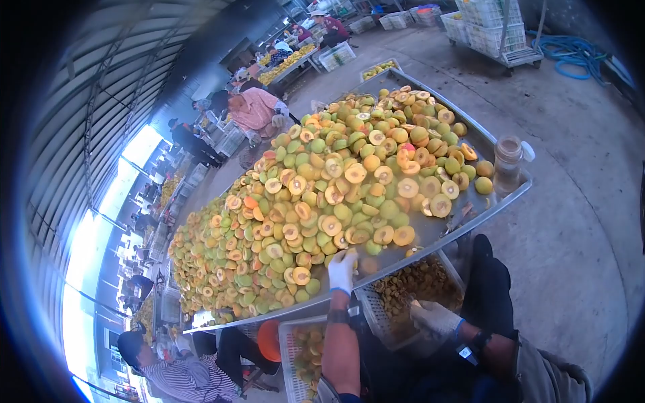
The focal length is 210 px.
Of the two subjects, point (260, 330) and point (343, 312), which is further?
point (260, 330)

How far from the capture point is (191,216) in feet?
4.203

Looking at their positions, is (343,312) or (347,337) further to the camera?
(343,312)

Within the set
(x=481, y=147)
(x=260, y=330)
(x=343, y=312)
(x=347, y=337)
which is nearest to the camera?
(x=347, y=337)

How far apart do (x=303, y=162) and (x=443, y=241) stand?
0.565 meters

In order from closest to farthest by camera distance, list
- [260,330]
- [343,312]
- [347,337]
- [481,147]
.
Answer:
[347,337] < [343,312] < [481,147] < [260,330]

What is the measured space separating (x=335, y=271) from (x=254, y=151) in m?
1.510

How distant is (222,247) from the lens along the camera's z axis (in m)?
0.911

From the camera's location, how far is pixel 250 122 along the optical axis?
65.80 inches

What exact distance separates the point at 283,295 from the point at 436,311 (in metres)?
0.576

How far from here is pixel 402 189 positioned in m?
0.632

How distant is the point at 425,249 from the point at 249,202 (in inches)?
26.07

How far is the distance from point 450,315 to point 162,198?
6.166 metres

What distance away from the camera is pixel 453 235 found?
47.3 cm

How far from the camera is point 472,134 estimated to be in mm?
633

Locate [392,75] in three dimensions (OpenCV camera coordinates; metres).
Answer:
(0.442, -0.842, 1.135)

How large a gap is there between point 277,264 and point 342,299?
333 mm

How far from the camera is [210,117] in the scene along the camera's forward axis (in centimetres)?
483.8

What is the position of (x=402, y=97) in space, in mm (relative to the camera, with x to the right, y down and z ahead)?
(379, -513, 870)

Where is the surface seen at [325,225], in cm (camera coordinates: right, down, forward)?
(0.9, 8.1, 70.9)

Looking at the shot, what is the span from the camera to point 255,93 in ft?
4.705

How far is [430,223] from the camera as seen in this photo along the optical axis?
592mm
